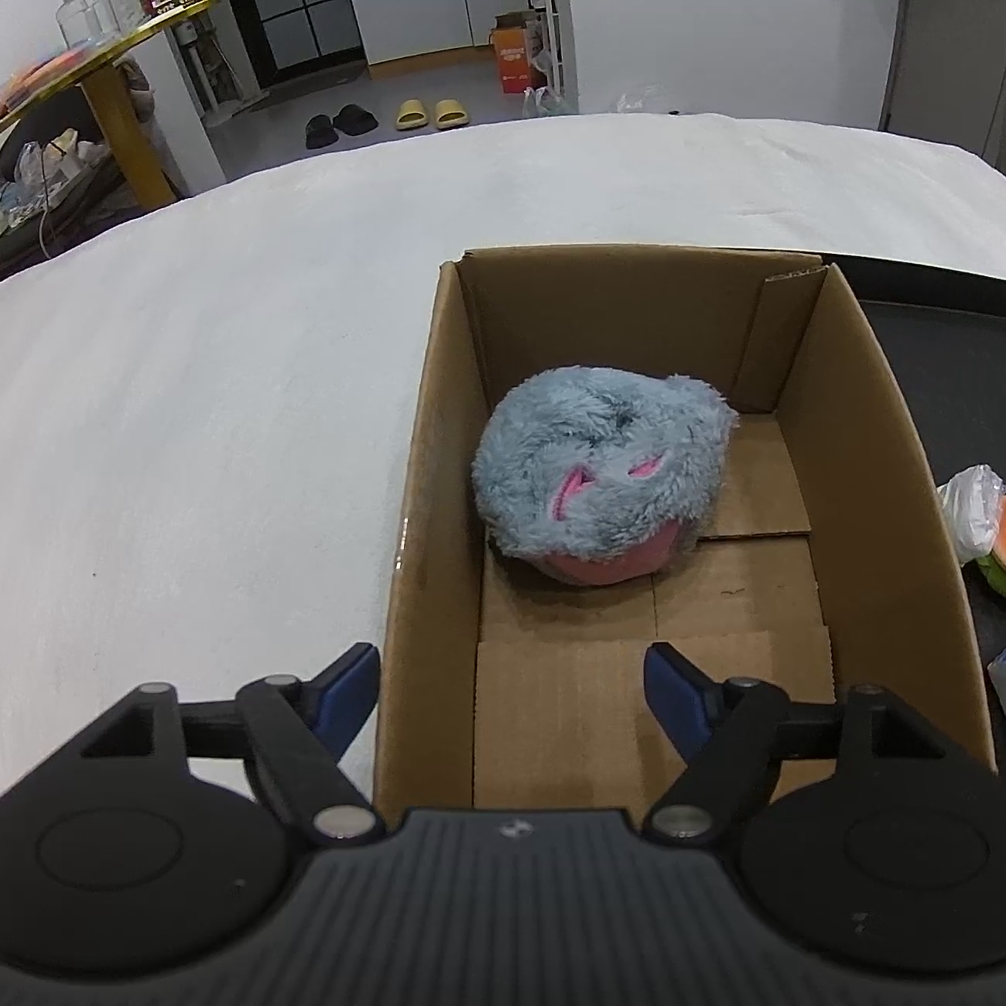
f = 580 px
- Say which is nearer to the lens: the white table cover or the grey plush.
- the grey plush
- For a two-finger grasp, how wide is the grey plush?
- 8.4 centimeters
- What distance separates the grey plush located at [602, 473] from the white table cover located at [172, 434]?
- 28.7 centimeters
